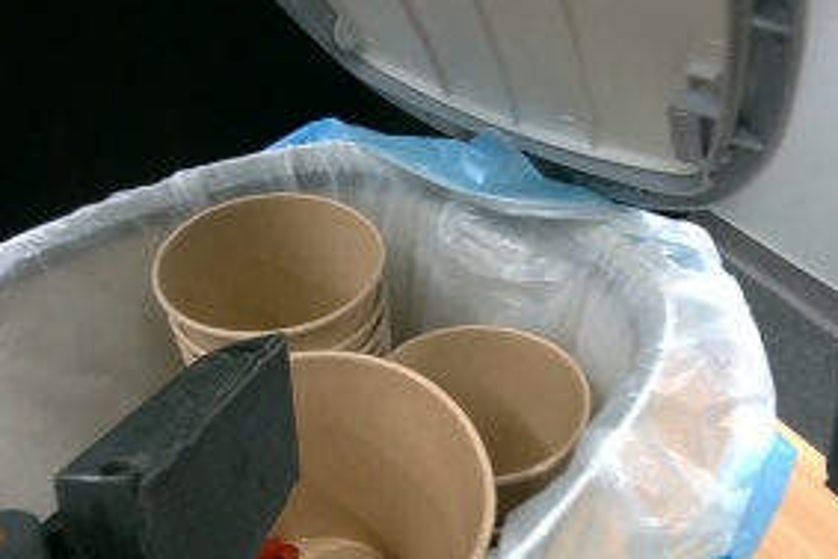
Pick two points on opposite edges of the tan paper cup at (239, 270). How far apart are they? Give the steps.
Physical size ≈ 7.4 cm
Opposite edges: (152, 270), (380, 270)
Size in pixels = 380 - 152 = 228 px
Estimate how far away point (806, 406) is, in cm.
135.3
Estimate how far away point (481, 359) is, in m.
0.24
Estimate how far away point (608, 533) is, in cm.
14.4
